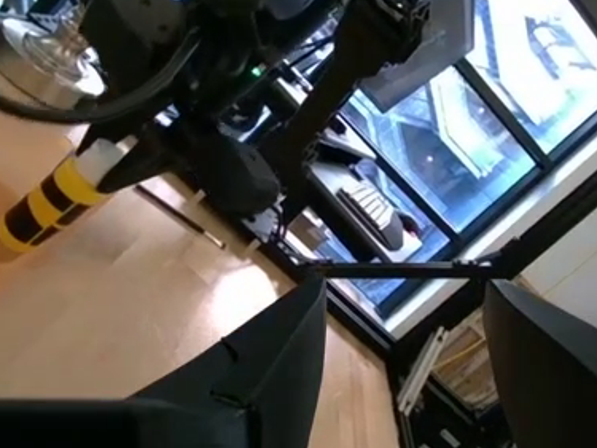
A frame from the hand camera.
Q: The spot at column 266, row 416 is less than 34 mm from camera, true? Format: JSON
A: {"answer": false}
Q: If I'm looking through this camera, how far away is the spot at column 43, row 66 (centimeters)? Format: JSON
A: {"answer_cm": 62}
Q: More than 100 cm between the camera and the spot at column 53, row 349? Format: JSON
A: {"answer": false}
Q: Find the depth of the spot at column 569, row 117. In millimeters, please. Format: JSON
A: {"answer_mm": 3481}
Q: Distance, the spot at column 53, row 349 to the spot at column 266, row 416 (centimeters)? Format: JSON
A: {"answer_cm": 37}
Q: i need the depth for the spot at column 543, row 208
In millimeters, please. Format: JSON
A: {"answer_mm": 3455}
